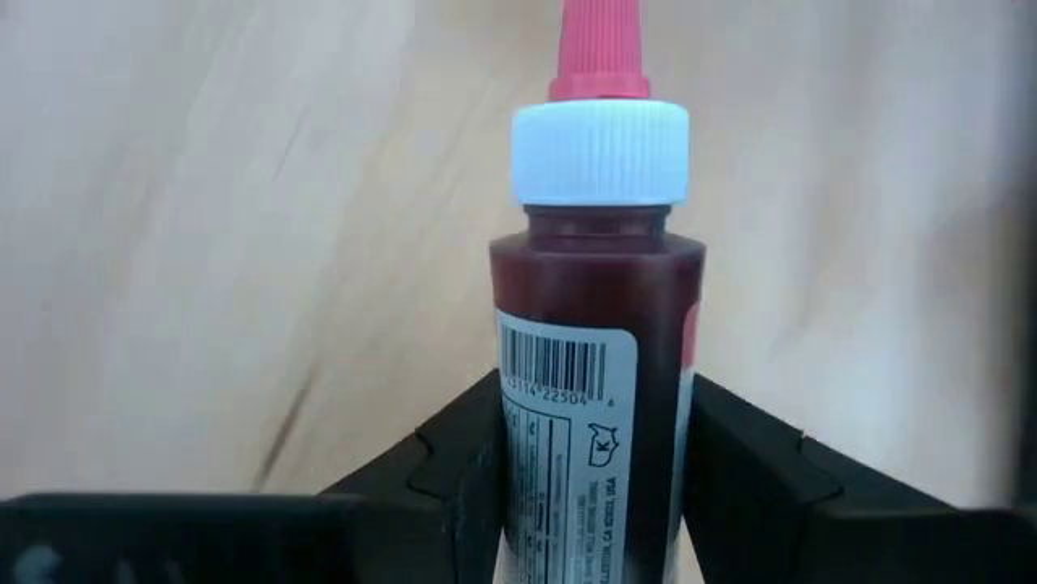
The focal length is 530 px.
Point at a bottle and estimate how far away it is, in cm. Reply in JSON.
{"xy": [595, 274], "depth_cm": 7.3}
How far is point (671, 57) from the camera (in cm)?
18.4
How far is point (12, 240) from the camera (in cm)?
12.8
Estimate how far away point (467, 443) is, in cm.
7.0
